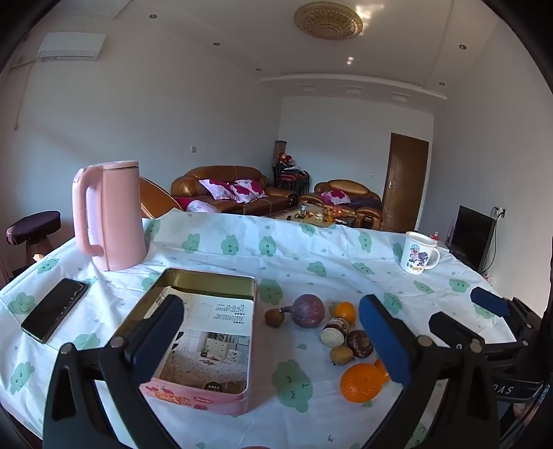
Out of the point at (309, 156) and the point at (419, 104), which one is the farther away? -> The point at (309, 156) is the more distant one.
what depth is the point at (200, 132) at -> It's about 2.75 meters away.
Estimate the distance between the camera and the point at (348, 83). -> Approximately 2.98 meters.
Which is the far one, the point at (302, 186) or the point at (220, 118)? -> The point at (302, 186), I'd say.
